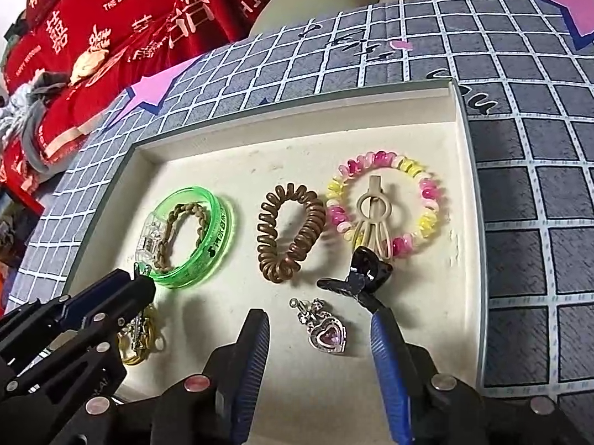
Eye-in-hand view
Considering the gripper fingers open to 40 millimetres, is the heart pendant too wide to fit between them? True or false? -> false
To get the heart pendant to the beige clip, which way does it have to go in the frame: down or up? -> up
